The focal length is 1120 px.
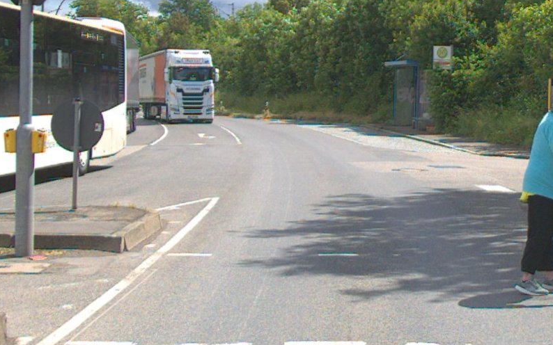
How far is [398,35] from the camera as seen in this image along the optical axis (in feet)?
183

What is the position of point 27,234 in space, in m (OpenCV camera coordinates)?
(-2.22, 0.52, 10.59)

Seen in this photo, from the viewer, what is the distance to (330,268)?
9953 mm

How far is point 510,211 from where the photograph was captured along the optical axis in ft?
47.6

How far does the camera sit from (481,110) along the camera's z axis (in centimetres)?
4327

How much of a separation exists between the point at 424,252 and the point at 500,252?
0.74 metres

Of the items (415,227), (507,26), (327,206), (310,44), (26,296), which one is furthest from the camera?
(310,44)

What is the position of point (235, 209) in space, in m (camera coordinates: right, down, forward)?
(-0.54, 0.47, 15.28)

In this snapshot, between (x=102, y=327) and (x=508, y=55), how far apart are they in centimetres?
3452

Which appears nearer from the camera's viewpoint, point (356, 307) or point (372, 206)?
point (356, 307)

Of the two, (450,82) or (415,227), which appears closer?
(415,227)

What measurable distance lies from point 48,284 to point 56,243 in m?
1.57

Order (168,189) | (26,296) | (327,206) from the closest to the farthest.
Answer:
(26,296) → (327,206) → (168,189)

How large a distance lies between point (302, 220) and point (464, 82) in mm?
31620

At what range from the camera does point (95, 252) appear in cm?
1078

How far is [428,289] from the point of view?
8.94 meters

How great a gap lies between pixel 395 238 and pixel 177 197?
6006 mm

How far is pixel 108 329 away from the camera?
297 inches

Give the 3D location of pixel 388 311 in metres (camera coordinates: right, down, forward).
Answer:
(0.79, 0.95, 8.03)

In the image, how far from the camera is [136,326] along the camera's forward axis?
772 cm

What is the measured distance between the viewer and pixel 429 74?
1819 inches

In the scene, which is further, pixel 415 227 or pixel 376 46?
pixel 376 46

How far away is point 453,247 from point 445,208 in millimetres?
3869
